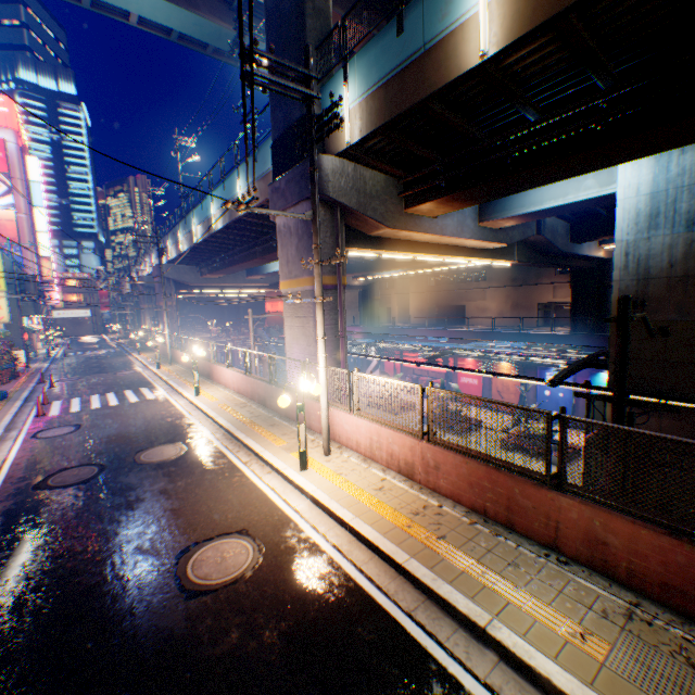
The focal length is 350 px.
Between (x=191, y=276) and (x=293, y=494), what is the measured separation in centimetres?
3752

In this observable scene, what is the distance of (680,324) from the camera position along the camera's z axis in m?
12.2

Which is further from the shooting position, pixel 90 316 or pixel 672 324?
pixel 90 316

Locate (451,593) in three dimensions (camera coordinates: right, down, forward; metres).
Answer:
(1.42, 3.37, 4.76)

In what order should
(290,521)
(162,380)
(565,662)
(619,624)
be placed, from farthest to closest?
1. (162,380)
2. (290,521)
3. (619,624)
4. (565,662)

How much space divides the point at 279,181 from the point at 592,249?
25526mm

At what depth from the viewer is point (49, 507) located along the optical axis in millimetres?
7691

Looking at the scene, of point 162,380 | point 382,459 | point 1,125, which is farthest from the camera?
point 1,125

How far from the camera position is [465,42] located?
816cm

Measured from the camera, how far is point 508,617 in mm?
4367

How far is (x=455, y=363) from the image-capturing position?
34.1 m

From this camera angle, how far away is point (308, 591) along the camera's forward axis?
515 centimetres

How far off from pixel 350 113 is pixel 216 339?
39257 mm

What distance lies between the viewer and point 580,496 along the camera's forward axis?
4977 millimetres

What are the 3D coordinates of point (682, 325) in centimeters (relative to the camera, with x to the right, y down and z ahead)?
(1170, -78, 1214)

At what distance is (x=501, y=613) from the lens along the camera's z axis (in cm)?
443

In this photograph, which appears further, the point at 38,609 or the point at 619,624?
the point at 38,609

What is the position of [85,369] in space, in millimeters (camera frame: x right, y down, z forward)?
(-20424, 1734, 27062)

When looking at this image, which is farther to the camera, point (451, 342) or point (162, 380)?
point (451, 342)

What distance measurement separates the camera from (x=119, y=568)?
5766mm

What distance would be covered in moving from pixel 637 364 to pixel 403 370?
89.1 feet

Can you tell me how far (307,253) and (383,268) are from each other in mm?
27582

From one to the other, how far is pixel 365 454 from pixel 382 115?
988 centimetres
